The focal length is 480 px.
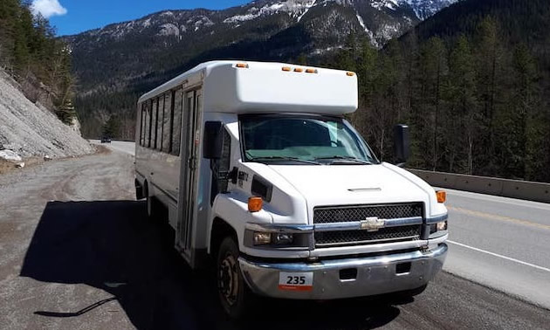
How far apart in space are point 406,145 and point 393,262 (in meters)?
2.01

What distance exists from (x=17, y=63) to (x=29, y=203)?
52629 mm

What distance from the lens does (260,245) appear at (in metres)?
4.20

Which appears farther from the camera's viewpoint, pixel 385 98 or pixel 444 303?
pixel 385 98

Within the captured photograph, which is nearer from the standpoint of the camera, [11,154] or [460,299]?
[460,299]

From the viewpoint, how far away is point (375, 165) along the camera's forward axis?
213 inches

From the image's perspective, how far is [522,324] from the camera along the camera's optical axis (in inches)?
187

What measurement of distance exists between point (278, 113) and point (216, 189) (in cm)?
113

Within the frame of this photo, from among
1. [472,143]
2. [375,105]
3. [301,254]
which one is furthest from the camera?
[375,105]

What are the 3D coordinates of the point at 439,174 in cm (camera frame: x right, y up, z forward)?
(767, -43, 2259)

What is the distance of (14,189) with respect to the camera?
14742mm

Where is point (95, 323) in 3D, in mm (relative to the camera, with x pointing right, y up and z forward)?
(-1740, -1537, 4699)

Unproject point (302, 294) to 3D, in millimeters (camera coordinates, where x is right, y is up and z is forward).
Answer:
(235, -1109, 4145)

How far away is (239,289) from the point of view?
14.9ft

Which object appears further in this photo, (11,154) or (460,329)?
(11,154)

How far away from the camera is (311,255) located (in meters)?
4.14

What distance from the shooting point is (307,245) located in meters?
4.13

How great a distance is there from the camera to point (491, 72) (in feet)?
165

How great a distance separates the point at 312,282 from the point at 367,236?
0.67 m

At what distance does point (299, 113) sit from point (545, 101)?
50.3 metres

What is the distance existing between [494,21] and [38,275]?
2256 inches

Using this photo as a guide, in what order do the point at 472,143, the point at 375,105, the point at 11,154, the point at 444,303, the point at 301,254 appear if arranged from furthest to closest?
1. the point at 375,105
2. the point at 472,143
3. the point at 11,154
4. the point at 444,303
5. the point at 301,254

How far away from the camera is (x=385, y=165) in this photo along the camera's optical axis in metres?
5.52
